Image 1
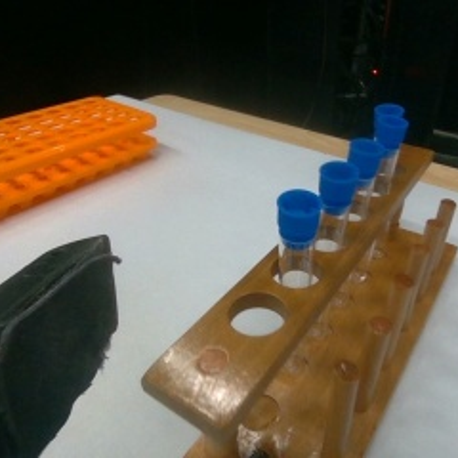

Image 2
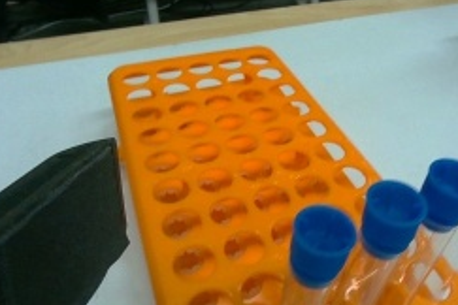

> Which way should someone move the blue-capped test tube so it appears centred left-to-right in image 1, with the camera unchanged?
left
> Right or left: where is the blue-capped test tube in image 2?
right
